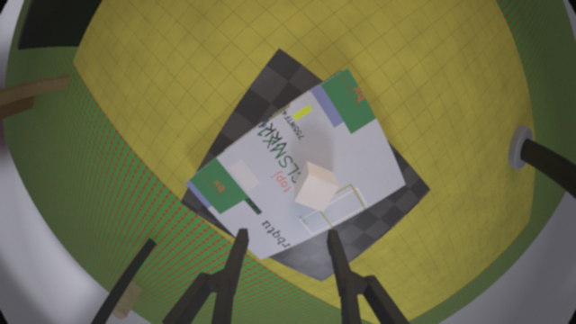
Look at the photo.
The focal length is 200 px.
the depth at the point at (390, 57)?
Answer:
I'd estimate 18.7 cm.
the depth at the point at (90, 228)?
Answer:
I'd estimate 137.7 cm.
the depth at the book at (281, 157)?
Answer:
I'd estimate 20.7 cm.
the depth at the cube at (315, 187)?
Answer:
I'd estimate 18.3 cm.
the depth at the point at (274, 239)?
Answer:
I'd estimate 25.1 cm.
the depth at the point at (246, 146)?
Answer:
I'd estimate 20.4 cm.
